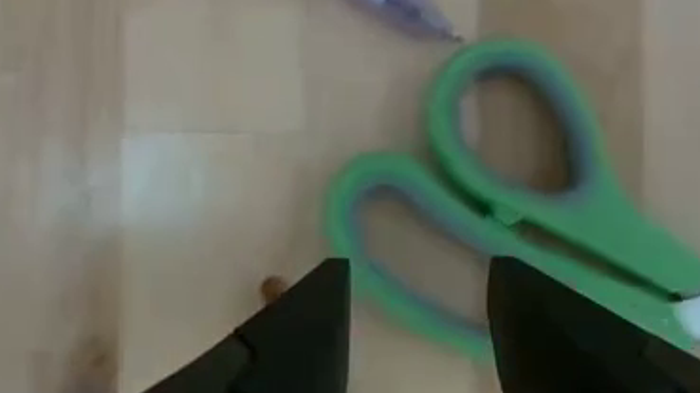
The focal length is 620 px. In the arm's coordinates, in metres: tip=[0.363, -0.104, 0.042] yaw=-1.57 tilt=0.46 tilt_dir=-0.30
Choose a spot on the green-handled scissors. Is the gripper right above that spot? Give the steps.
Green-handled scissors: at (678, 304)
Spot straight below the gripper: (384, 273)
Error right in the image ≈ 0.079 m
Error up in the image ≈ -0.009 m
Image right, in the arm's axes = (cos(yaw), sin(yaw)) = (cos(-1.57), sin(-1.57)) = (0.001, -1.000)
Image up, in the arm's axes = (-sin(yaw), cos(yaw)) = (1.000, 0.001)
Move = error right × image right + error up × image up = 0.079 × (0.001, -1.000) + (-0.009) × (1.000, 0.001) = (-0.009, -0.079) m
Goal = tip + move = (0.363, -0.104) + (-0.009, -0.079) = (0.354, -0.183) m
Distance to move = √((-0.009)² + (-0.079)²) = 0.080 m
Lined up (within 0.02 m)? 0.080 ≥ 0.02, so no
